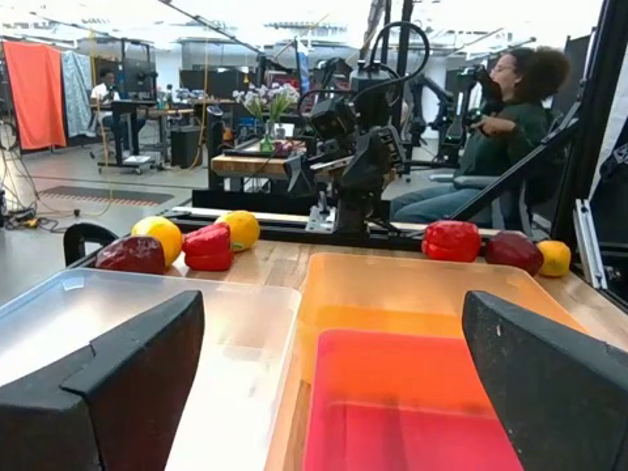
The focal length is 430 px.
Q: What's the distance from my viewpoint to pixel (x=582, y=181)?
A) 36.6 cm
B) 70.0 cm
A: B)
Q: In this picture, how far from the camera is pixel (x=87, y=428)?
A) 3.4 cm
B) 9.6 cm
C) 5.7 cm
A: C)
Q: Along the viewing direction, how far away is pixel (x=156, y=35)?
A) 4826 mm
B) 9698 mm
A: A)
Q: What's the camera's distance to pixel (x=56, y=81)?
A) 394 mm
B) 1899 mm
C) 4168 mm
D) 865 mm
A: C)
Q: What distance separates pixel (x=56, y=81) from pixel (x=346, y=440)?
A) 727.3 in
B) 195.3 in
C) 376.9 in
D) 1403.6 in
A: B)
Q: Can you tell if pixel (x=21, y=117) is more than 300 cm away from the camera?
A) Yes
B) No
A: A)
